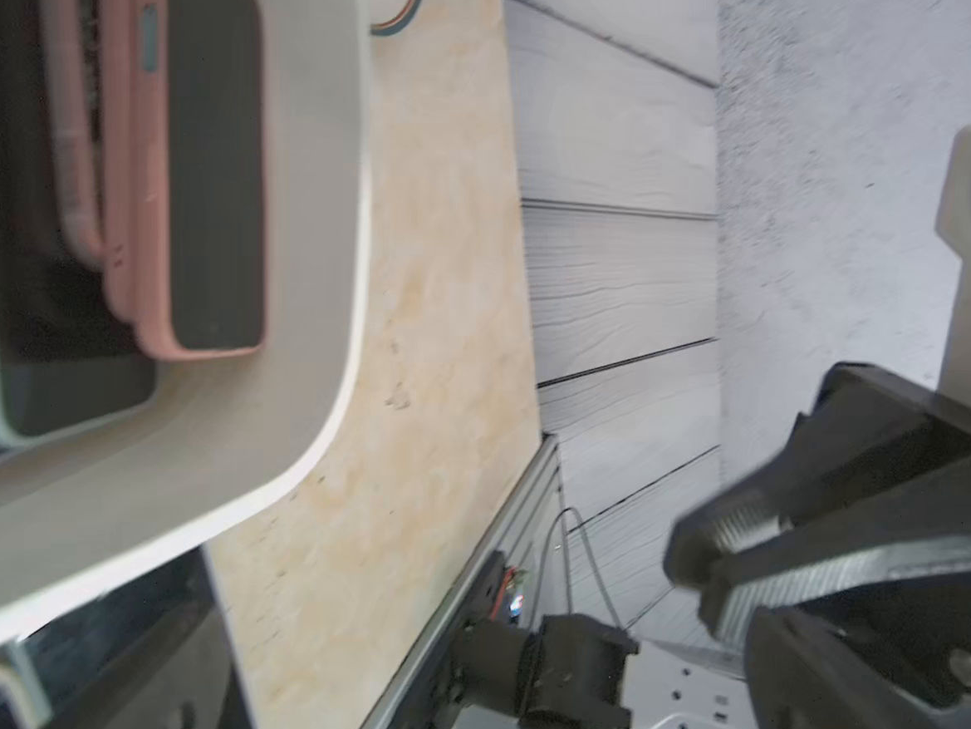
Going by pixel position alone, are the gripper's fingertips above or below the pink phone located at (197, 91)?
below
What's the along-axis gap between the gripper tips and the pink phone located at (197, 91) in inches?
~5.6 in
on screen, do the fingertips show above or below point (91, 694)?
above
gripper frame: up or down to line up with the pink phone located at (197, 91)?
up
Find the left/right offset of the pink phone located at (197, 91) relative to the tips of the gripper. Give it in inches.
left 3.7 in
